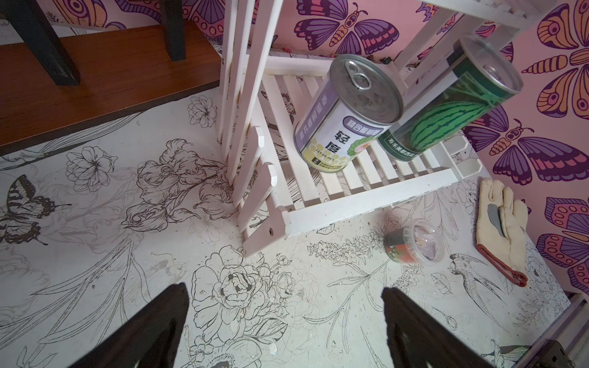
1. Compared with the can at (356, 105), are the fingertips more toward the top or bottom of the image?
Bottom.
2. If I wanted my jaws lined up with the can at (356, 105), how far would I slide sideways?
5.8 cm right.
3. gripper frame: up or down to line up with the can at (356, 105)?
Up.
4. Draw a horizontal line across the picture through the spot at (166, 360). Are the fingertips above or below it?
Above.
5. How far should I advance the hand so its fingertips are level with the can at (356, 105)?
11.2 cm.
